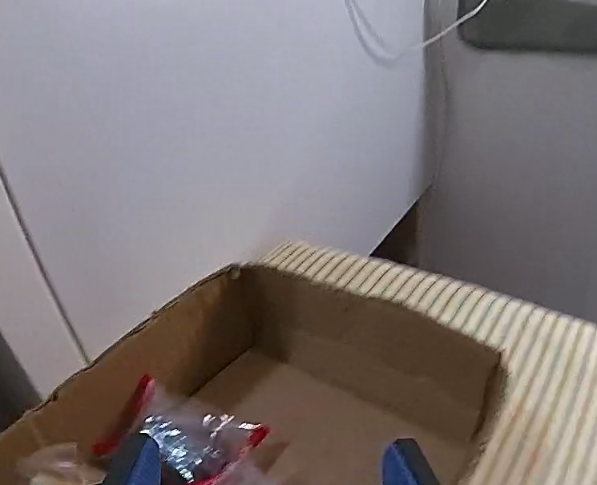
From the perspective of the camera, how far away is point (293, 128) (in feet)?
1.39

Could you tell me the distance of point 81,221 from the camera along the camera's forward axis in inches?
10.19

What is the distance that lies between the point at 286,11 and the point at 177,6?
12.2cm

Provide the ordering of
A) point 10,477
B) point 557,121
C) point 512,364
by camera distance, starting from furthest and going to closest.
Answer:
point 557,121 → point 512,364 → point 10,477

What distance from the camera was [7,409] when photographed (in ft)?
1.14

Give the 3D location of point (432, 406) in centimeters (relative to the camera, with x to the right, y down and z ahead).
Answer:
(6.8, 7.9, 23.0)

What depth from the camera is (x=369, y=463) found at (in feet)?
0.72

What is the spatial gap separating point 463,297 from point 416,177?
410mm

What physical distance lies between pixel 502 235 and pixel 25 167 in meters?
0.69

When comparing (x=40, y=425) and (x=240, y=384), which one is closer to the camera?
(x=40, y=425)

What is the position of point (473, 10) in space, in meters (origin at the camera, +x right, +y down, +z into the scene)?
(0.238, -0.322, 0.594)

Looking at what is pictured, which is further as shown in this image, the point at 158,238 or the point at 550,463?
the point at 158,238

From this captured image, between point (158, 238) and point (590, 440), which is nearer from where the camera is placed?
point (590, 440)

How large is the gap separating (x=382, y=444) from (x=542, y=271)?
23.95 inches

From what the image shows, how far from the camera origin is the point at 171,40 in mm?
289

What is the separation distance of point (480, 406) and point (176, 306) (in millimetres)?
161

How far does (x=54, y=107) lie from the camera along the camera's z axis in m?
0.23

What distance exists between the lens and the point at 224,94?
342 mm

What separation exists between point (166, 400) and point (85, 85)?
0.17 metres

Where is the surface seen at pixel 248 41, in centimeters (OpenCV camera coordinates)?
(-3.5, -15.3, 35.1)

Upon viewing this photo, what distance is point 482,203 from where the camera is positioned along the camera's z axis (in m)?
0.73

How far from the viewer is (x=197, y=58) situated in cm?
31.2

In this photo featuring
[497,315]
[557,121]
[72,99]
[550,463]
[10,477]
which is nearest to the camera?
[10,477]
